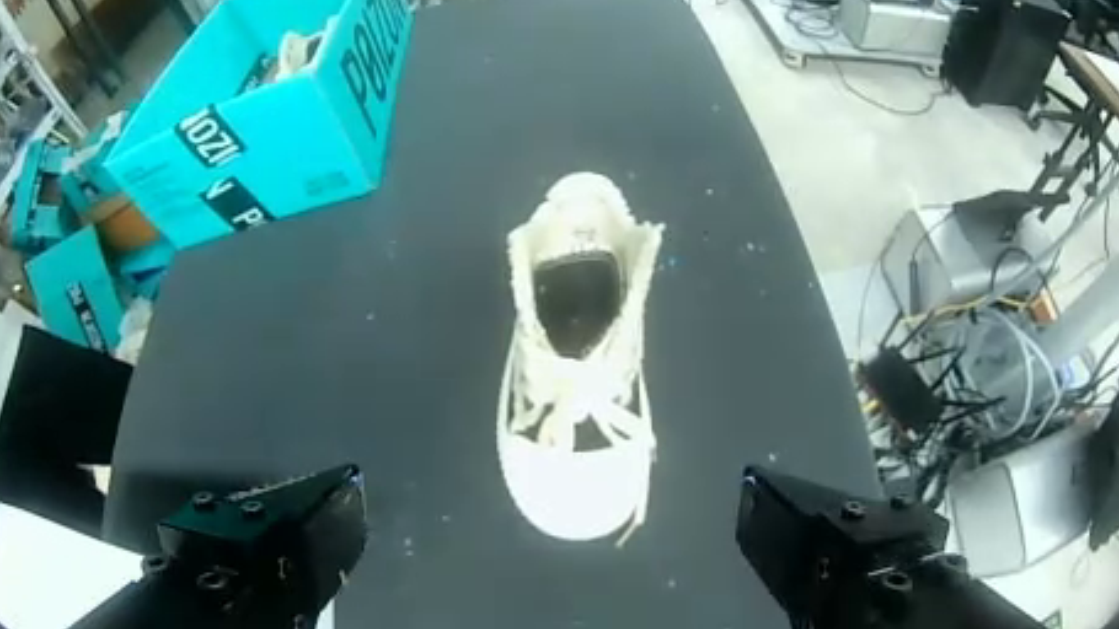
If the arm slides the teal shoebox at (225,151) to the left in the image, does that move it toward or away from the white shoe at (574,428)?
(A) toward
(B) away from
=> (B)
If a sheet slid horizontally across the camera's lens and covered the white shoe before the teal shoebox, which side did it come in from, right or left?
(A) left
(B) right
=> (B)
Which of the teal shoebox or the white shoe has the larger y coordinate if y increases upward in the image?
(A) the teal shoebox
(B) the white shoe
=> (A)
